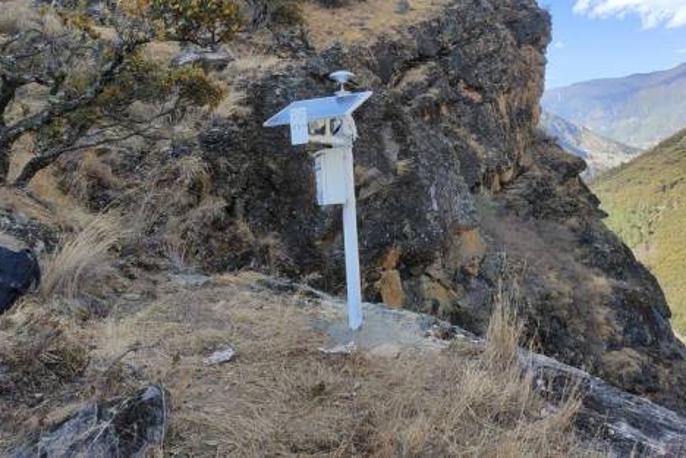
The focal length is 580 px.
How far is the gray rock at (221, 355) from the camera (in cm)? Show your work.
Edges: (203, 360), (235, 351)
Real size ≈ 18.8 cm
Size in pixels = sqrt((235 - 203)^2 + (360 - 351)^2) = 33 px
Depth = focal length * real size / size in pixels = 580 * 18.8 / 33 = 330.4 cm
